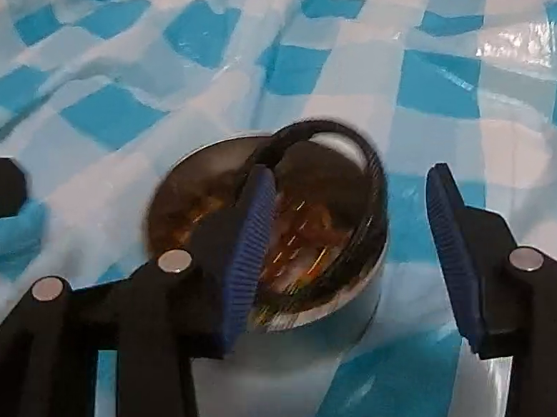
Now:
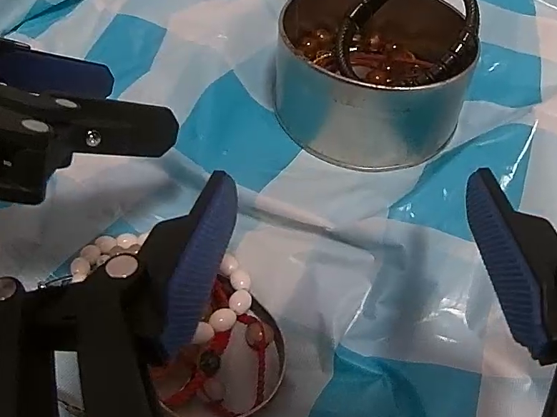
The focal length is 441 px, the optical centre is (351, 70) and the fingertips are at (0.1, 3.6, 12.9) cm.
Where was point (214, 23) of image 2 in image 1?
[95, 202]
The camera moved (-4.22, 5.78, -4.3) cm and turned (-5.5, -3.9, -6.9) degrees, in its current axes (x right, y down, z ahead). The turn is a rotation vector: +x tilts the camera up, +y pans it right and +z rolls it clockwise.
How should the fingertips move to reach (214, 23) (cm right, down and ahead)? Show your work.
Match in image 1: (95, 202)
Lens distortion: too large to triangulate
Estimated depth: about 23.9 cm
Right of the camera: about -7.7 cm
Down from the camera: about -2.6 cm
From the fingertips = (right, down, depth) - fingertips = (-7.7, -2.6, 23.9) - (0.1, 3.6, 12.9) = (-7.8, -6.2, 11.0) cm
Is that point where the fingertips would close? no
